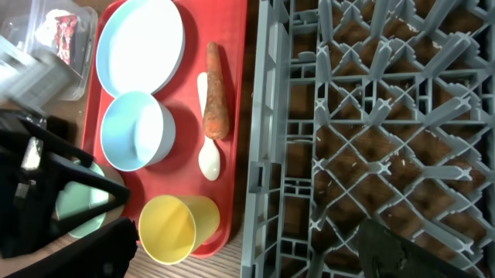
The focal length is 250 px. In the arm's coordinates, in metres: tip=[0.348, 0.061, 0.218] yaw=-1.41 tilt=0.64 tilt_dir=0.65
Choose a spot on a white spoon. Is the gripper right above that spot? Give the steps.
White spoon: at (209, 160)
Going straight down, the gripper lands at: (305, 191)
Error right in the image ≈ -0.132 m
Error up in the image ≈ 0.038 m
Image right, in the arm's axes = (cos(yaw), sin(yaw)) = (cos(-1.41), sin(-1.41)) = (0.160, -0.987)
Image up, in the arm's axes = (-sin(yaw), cos(yaw)) = (0.987, 0.160)
Move = error right × image right + error up × image up = -0.132 × (0.160, -0.987) + 0.038 × (0.987, 0.160) = (0.016, 0.136) m
New position = tip + move = (0.348, 0.061) + (0.016, 0.136) = (0.364, 0.197) m
Distance to move = √(0.016² + 0.136²) = 0.137 m
Lined up (within 0.02 m)? 0.137 ≥ 0.02, so no
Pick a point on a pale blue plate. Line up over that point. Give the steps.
Pale blue plate: at (143, 46)
Going straight down, the gripper lands at: (305, 191)
Error right in the image ≈ -0.264 m
Error up in the image ≈ 0.231 m
Image right, in the arm's axes = (cos(yaw), sin(yaw)) = (cos(-1.41), sin(-1.41)) = (0.160, -0.987)
Image up, in the arm's axes = (-sin(yaw), cos(yaw)) = (0.987, 0.160)
Move = error right × image right + error up × image up = -0.264 × (0.160, -0.987) + 0.231 × (0.987, 0.160) = (0.186, 0.298) m
New position = tip + move = (0.348, 0.061) + (0.186, 0.298) = (0.534, 0.359) m
Distance to move = √(0.186² + 0.298²) = 0.351 m
Lined up before moving (within 0.02 m)? 0.351 ≥ 0.02, so no
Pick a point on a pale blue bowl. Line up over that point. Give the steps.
Pale blue bowl: at (136, 132)
Going straight down, the gripper lands at: (305, 191)
Error right in the image ≈ -0.271 m
Error up in the image ≈ 0.084 m
Image right, in the arm's axes = (cos(yaw), sin(yaw)) = (cos(-1.41), sin(-1.41)) = (0.160, -0.987)
Image up, in the arm's axes = (-sin(yaw), cos(yaw)) = (0.987, 0.160)
Move = error right × image right + error up × image up = -0.271 × (0.160, -0.987) + 0.084 × (0.987, 0.160) = (0.040, 0.281) m
New position = tip + move = (0.348, 0.061) + (0.040, 0.281) = (0.388, 0.342) m
Distance to move = √(0.040² + 0.281²) = 0.284 m
Lined up before moving (within 0.02 m)? 0.284 ≥ 0.02, so no
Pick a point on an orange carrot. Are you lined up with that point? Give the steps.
Orange carrot: at (216, 88)
Going straight down, the gripper lands at: (305, 191)
Error right in the image ≈ -0.114 m
Error up in the image ≈ 0.134 m
Image right, in the arm's axes = (cos(yaw), sin(yaw)) = (cos(-1.41), sin(-1.41)) = (0.160, -0.987)
Image up, in the arm's axes = (-sin(yaw), cos(yaw)) = (0.987, 0.160)
Move = error right × image right + error up × image up = -0.114 × (0.160, -0.987) + 0.134 × (0.987, 0.160) = (0.114, 0.134) m
New position = tip + move = (0.348, 0.061) + (0.114, 0.134) = (0.462, 0.195) m
Distance to move = √(0.114² + 0.134²) = 0.176 m
Lined up (within 0.02 m)? 0.176 ≥ 0.02, so no
